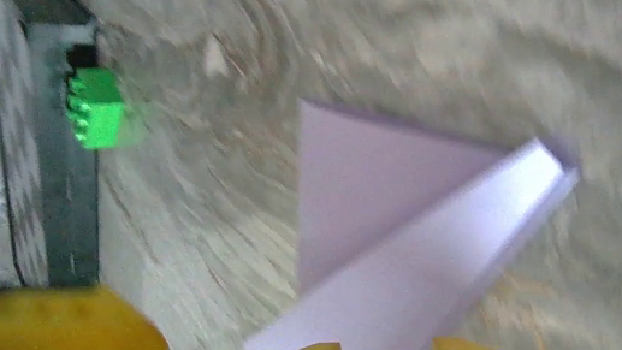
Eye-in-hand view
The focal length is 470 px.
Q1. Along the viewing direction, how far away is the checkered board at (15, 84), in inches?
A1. roughly 14.5 inches

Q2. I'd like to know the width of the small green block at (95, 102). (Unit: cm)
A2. roughly 3.9 centimetres

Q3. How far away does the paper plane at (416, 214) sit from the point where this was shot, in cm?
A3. roughly 13.2 centimetres

